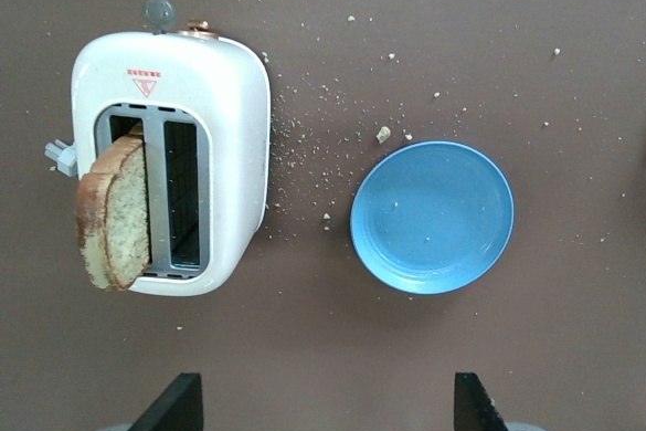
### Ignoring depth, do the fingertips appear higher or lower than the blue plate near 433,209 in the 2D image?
lower

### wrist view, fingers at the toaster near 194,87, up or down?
up

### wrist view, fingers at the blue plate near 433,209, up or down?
up

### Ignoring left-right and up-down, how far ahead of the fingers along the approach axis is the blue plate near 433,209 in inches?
approx. 14.7 inches

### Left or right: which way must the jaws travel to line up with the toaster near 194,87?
left

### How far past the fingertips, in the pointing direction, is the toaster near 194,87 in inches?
approx. 6.6 inches

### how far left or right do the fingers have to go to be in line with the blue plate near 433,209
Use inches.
right: 4.1 inches

